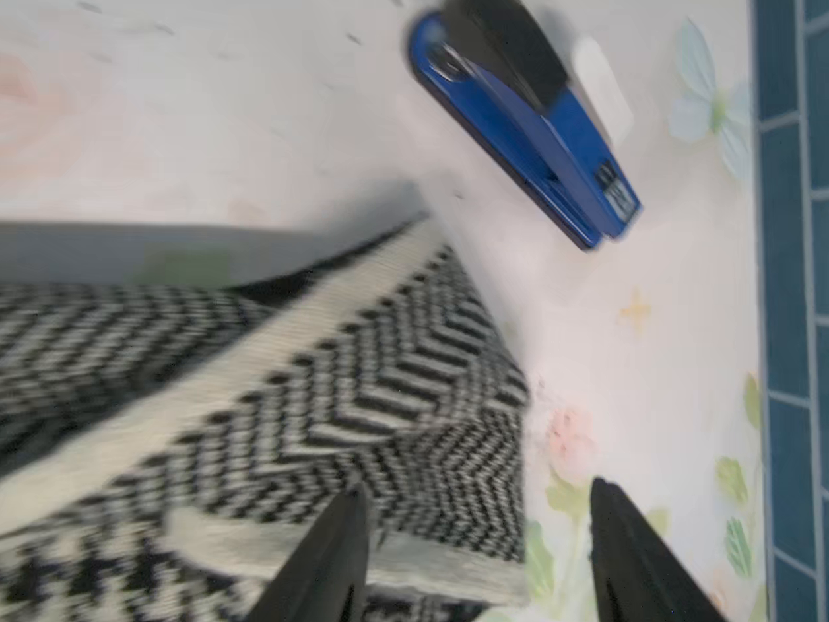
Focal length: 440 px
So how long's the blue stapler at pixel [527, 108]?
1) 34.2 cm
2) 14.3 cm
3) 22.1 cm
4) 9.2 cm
2) 14.3 cm
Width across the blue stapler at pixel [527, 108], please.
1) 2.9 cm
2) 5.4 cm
2) 5.4 cm
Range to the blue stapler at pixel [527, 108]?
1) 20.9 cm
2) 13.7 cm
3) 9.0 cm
1) 20.9 cm
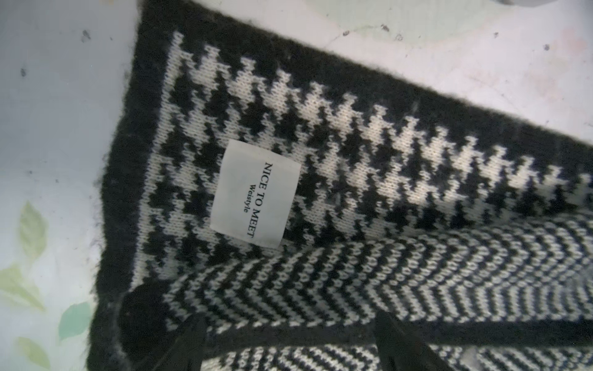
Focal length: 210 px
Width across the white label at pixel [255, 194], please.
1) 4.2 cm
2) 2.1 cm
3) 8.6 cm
1) 4.2 cm
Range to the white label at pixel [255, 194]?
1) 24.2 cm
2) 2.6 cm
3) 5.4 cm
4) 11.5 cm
4) 11.5 cm
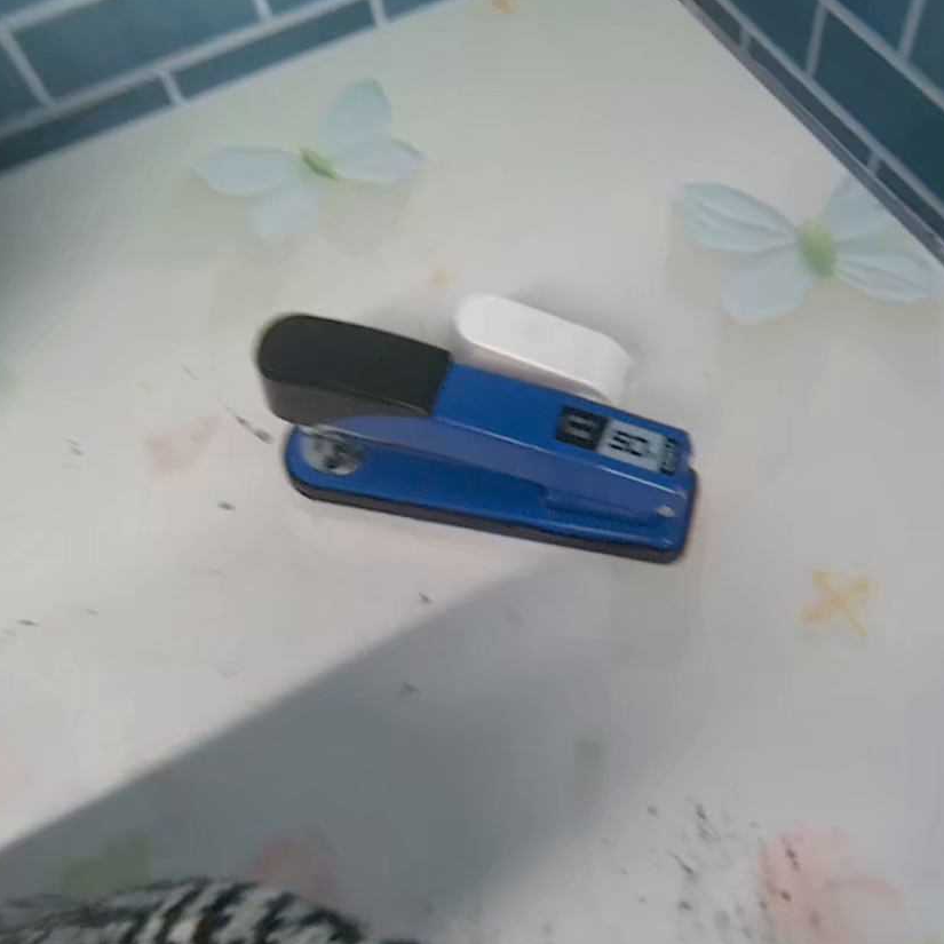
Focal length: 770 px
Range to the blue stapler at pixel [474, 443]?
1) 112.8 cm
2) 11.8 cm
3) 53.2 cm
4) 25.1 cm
4) 25.1 cm
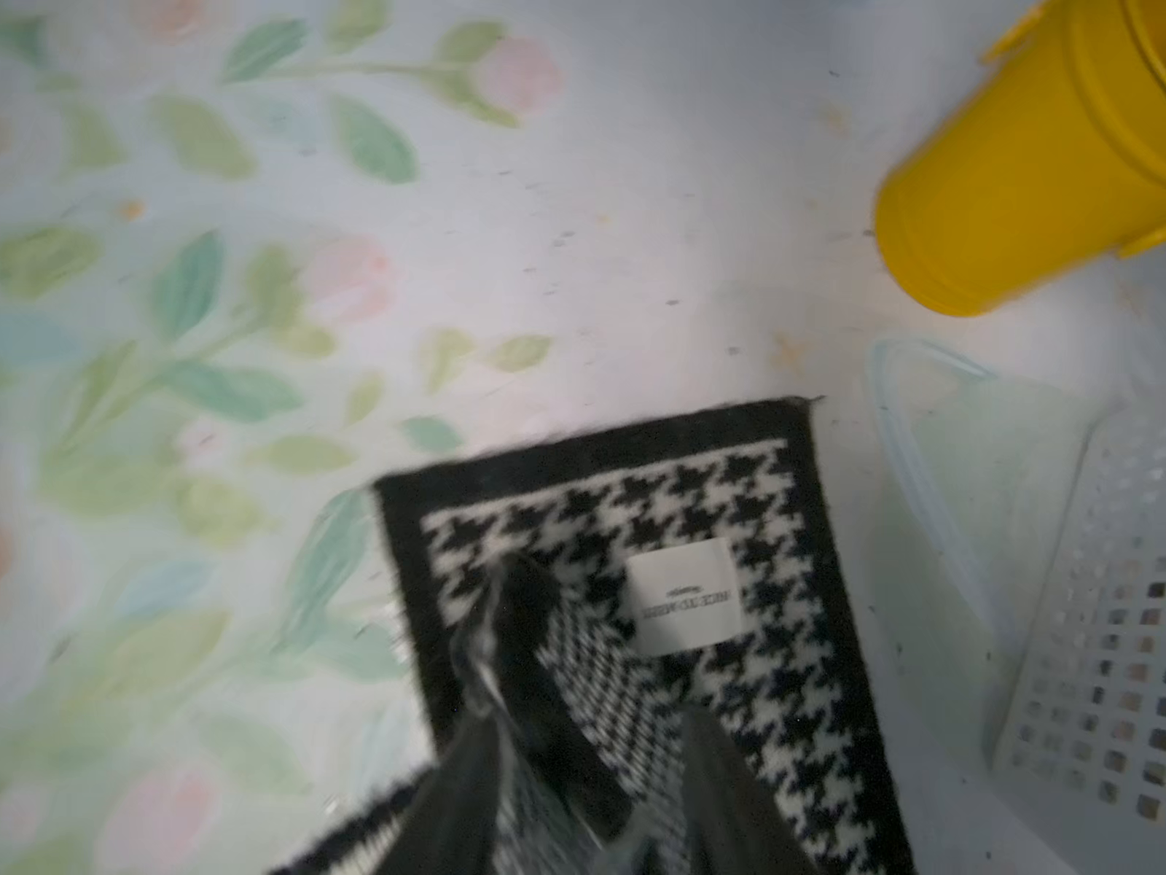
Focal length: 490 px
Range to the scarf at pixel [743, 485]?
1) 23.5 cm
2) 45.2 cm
1) 23.5 cm
